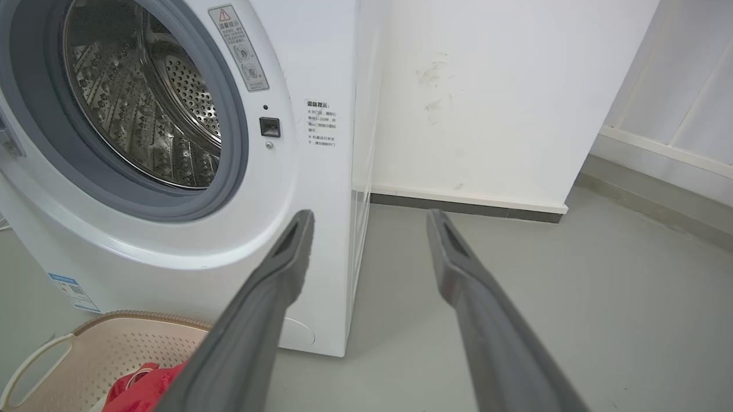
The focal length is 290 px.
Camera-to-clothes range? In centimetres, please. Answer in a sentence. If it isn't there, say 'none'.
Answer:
The depth of the clothes is 43.2cm.
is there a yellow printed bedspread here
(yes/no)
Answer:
no
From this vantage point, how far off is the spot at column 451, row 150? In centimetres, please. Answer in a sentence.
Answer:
From the viewpoint of this photo, the spot at column 451, row 150 is 92.1cm away.
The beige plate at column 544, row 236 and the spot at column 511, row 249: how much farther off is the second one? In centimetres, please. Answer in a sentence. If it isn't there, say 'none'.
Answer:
none
